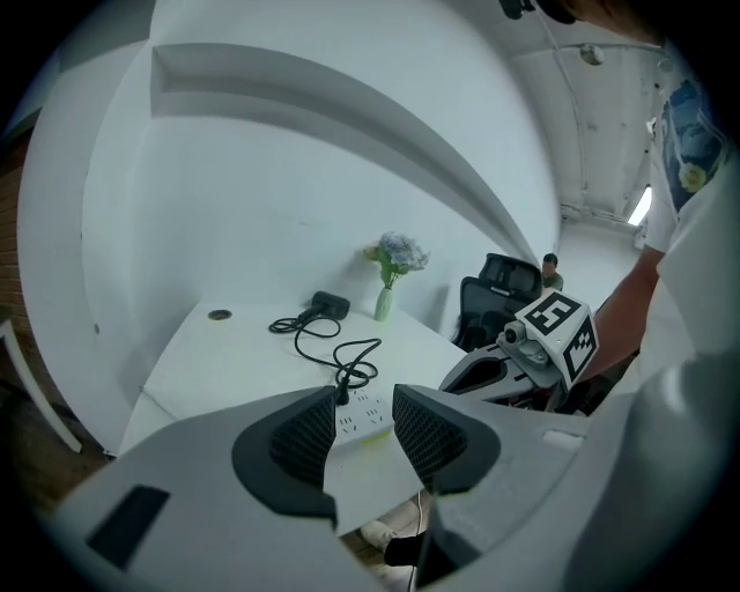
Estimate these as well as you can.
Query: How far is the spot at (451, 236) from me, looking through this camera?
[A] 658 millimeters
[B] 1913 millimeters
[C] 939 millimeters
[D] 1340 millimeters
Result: C
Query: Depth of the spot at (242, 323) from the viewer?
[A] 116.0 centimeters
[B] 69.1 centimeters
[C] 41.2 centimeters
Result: C
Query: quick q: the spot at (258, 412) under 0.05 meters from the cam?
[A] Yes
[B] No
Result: B
